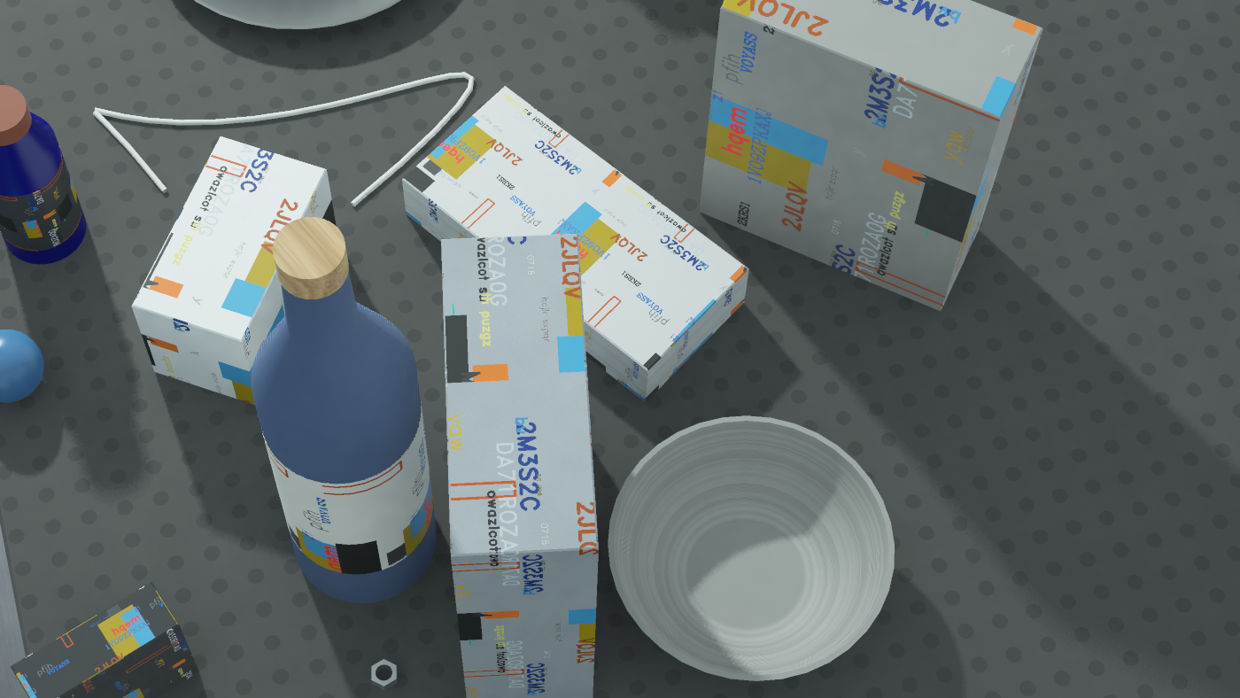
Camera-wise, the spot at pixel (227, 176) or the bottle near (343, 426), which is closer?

the bottle near (343, 426)

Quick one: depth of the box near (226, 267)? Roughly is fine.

approx. 1171 millimetres

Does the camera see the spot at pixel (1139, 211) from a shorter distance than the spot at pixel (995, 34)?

nope

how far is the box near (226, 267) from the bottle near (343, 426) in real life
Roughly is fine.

approx. 212 millimetres

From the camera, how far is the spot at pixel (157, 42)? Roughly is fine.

approx. 1331 millimetres

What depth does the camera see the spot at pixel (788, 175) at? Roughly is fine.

approx. 1210 millimetres

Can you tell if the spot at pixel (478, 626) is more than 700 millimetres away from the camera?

yep

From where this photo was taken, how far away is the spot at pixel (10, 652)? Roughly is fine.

approx. 1815 millimetres

